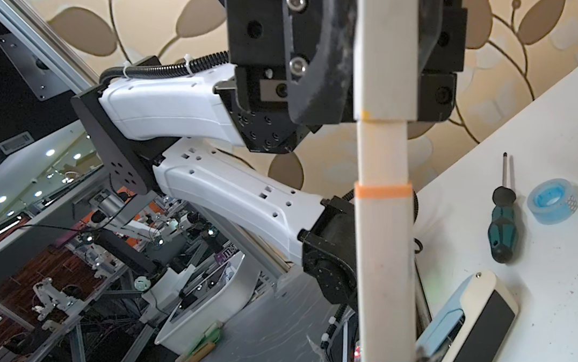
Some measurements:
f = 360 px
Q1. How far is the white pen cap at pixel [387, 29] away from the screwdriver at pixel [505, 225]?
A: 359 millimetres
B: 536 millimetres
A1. A: 359 millimetres

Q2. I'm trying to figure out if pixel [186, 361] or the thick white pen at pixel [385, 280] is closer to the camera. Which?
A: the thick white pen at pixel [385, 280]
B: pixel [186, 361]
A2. A: the thick white pen at pixel [385, 280]

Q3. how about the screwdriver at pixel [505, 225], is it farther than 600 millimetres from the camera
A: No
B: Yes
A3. A: No

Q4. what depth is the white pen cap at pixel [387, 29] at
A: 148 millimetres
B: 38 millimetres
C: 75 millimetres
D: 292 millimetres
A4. C: 75 millimetres

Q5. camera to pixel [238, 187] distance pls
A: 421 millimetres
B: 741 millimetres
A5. A: 421 millimetres

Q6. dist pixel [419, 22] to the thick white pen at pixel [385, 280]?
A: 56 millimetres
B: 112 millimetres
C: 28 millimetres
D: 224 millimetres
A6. A: 56 millimetres

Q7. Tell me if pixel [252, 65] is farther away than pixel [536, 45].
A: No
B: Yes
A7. A: No

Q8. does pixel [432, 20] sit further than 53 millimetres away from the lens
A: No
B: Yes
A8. B: Yes

